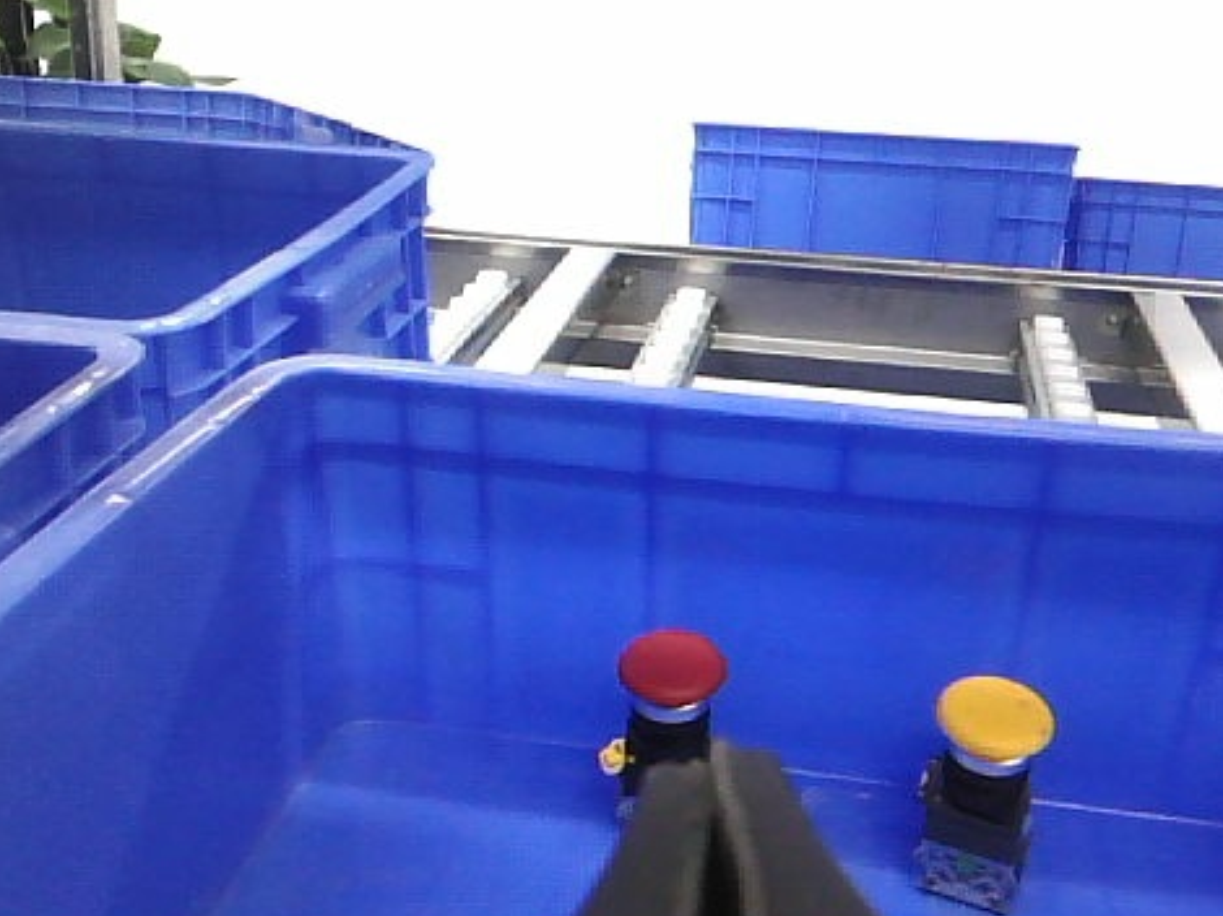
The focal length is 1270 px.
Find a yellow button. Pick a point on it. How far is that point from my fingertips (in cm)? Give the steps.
Where the fingertips would meet: at (714, 853), depth ≈ 11.7 cm
Yellow button: at (995, 716), depth ≈ 41.6 cm
Forward = object depth − fingertip depth = 41.6 − 11.7 = 29.9 cm
Right of the fingertips ≈ 9.3 cm
Down from the fingertips ≈ 3.7 cm
Straight-line distance = √(forward² + right² + down²) = √(29.9² + 9.3² + 3.7²) = 31.5 cm
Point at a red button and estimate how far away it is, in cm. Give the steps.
Pixel: (672, 664)
Opposite edges: (618, 668), (727, 668)
Span in the image = 727 − 618 = 109 px
True span ≈ 3.7 cm
Depth = focal length × true span / span in the image = 1270 × 3.7 / 109 = 43.1 cm
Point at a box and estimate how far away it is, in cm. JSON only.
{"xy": [243, 805], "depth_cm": 44.4}
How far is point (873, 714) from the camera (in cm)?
48.0
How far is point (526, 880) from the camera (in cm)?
44.6
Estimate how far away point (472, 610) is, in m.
0.486
